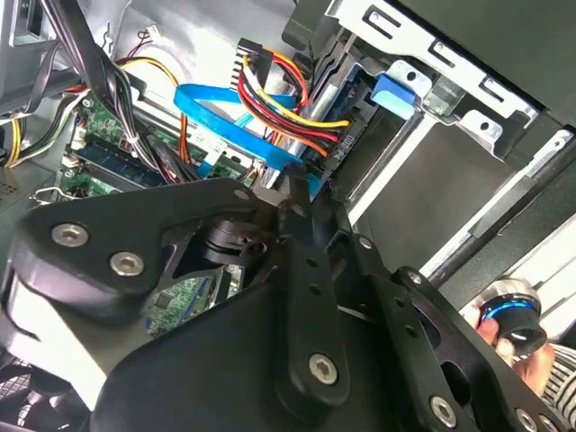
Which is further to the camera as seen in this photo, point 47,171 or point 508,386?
point 47,171

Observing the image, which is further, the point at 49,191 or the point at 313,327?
the point at 49,191

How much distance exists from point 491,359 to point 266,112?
0.377ft

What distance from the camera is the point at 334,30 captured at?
255mm

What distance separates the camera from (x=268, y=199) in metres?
0.121

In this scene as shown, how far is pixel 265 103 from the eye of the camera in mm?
148

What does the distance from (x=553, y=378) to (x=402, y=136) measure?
731mm

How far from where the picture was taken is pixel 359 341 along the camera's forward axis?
0.273 ft

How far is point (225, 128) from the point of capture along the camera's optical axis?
163 mm

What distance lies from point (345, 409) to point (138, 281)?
45 millimetres

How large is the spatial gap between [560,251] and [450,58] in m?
0.338

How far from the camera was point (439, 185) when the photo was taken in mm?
215

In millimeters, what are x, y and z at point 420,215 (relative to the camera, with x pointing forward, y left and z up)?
(223, -84, -1)

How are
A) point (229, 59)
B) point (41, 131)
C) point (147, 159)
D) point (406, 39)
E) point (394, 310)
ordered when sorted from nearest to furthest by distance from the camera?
1. point (394, 310)
2. point (406, 39)
3. point (147, 159)
4. point (229, 59)
5. point (41, 131)

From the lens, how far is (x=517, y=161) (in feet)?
0.432

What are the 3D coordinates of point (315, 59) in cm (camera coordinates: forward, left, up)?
(25.1, -2.1, 10.9)

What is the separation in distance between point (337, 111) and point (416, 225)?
0.357ft

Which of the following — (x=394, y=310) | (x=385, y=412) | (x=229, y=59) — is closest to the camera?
(x=385, y=412)

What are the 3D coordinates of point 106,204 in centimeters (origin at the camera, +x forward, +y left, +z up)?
(7.9, 4.0, 0.2)

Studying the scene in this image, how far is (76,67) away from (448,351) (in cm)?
20.5

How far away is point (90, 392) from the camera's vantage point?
0.203 ft

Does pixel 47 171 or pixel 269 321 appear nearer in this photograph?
pixel 269 321

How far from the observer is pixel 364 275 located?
10.5 cm
